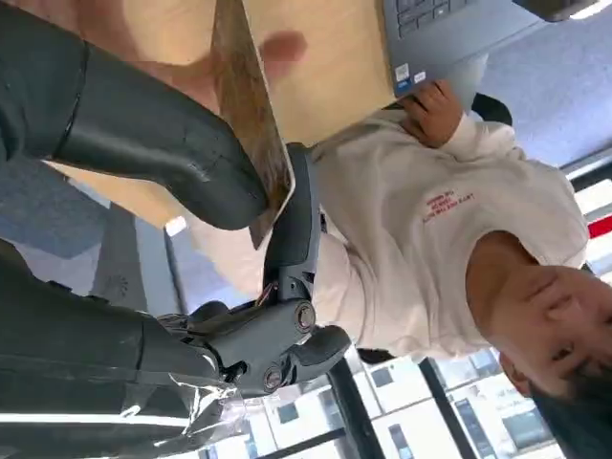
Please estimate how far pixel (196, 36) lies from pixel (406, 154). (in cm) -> 41 centimetres
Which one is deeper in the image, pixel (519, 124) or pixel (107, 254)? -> Pixel (519, 124)
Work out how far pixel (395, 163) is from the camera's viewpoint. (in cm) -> 70 centimetres
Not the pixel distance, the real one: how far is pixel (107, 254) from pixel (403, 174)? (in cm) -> 112 centimetres
